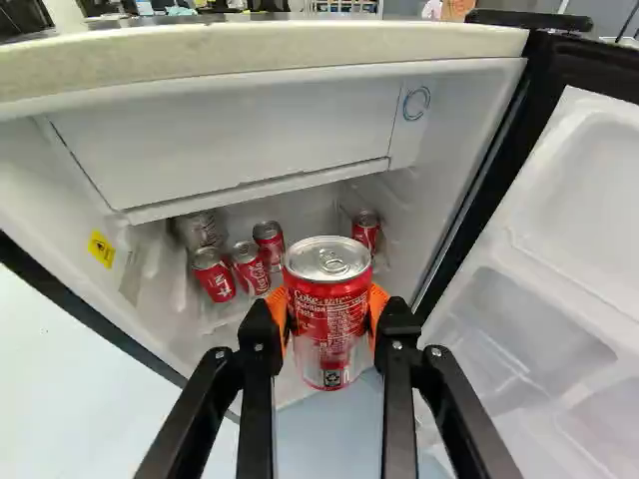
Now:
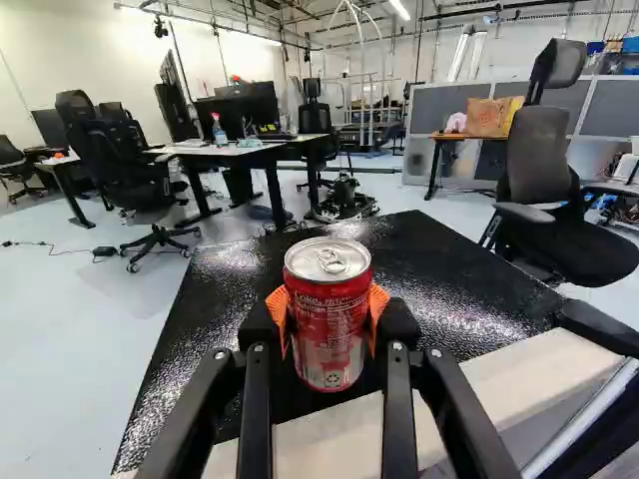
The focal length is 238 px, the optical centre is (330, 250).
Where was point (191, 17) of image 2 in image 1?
out of view
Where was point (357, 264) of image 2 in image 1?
moved
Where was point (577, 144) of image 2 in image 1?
hidden
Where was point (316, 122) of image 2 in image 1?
out of view
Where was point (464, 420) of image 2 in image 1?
on the gripper
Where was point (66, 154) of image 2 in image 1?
out of view
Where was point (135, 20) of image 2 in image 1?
out of view
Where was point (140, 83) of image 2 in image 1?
out of view
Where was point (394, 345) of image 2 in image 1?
on the gripper
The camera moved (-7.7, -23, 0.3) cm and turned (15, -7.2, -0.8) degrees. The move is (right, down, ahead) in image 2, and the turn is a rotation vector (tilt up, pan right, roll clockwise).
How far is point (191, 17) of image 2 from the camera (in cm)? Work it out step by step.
In image 1: out of view, so can't triangulate
Depth: about 471.8 cm
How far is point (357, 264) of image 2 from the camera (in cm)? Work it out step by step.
In image 1: it moved, so can't triangulate
Depth: about 14.8 cm
